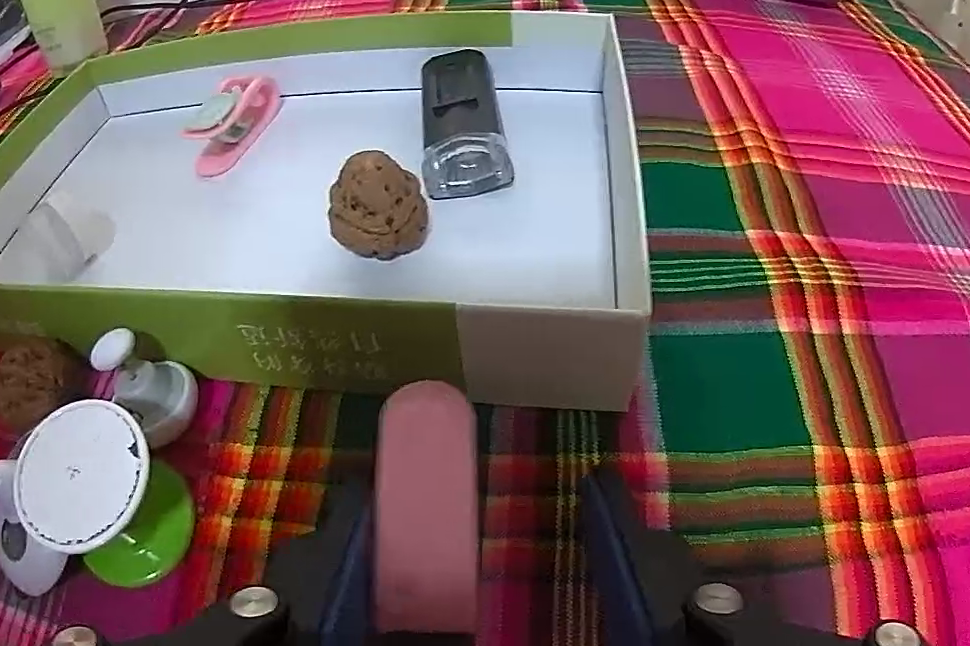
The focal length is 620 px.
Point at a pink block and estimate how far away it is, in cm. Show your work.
Position in the image: (423, 549)
Edges: (375, 507), (478, 507)
Size in pixels = 478 - 375 = 103 px
Physical size ≈ 1.8 cm
Distance = focal length × physical size / size in pixels = 620 × 1.8 / 103 = 10.8 cm
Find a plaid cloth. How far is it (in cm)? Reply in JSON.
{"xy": [918, 396], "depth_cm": 13.4}
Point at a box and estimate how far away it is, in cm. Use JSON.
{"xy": [234, 269], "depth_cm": 17.8}
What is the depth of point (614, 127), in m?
0.184
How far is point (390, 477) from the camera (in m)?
0.106
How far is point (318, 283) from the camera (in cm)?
17.1
